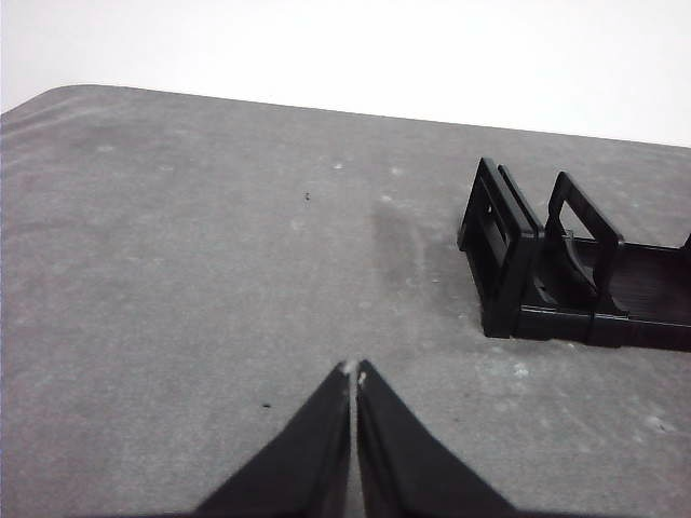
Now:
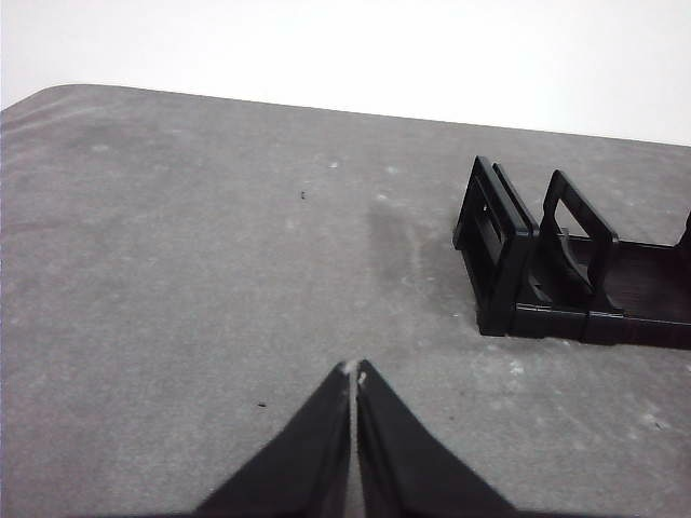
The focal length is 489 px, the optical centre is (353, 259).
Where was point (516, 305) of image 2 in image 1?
[521, 307]
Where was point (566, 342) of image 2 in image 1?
[571, 344]
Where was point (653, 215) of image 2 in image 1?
[659, 217]
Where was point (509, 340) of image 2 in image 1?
[513, 342]
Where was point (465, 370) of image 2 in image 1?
[470, 372]
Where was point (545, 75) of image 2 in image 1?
[550, 76]
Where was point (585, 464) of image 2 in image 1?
[590, 467]
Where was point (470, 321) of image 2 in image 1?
[474, 322]
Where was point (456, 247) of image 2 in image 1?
[460, 249]
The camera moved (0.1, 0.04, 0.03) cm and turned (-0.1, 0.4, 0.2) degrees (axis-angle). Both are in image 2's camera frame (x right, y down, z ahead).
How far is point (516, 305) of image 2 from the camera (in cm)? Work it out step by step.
In image 1: (521, 307)
Lens distortion: small
Without the rotation = (521, 307) rotated by (0.1, -0.4, -0.2) degrees = (517, 305)
Parallax in x = 517 - 516 = 1 px, too small to triangulate
Depth by eye: about 31.4 cm
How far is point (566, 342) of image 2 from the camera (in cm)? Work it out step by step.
In image 1: (571, 344)
Lens distortion: small
Without the rotation = (571, 344) rotated by (0.1, -0.4, -0.2) degrees = (567, 342)
Parallax in x = 567 - 566 = 1 px, too small to triangulate
Depth by eye: about 32.5 cm
